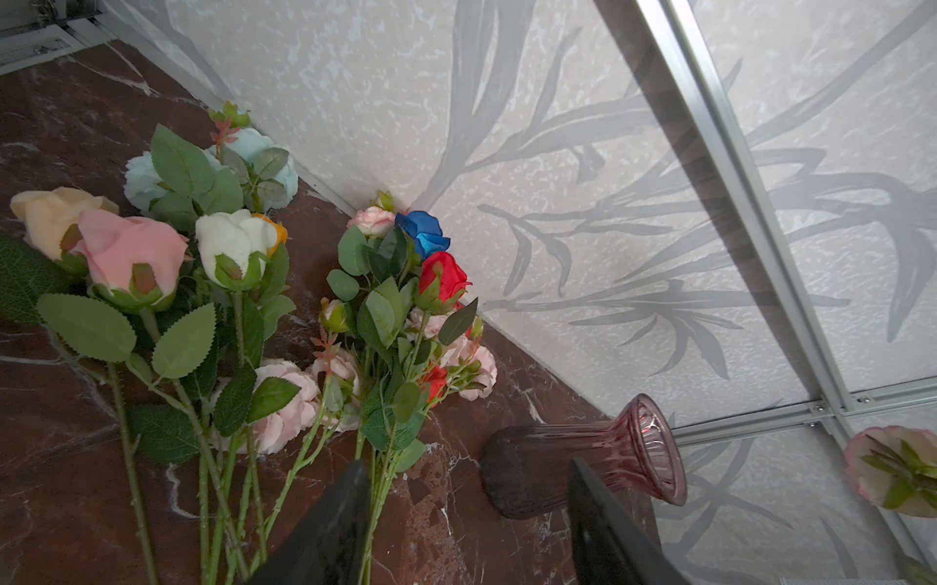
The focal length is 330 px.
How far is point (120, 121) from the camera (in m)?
0.301
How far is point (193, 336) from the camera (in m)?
0.222
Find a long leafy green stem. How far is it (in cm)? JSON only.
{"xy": [128, 445], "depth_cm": 21.7}
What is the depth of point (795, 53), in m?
0.311
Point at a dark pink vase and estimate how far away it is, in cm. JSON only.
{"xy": [629, 452], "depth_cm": 31.4}
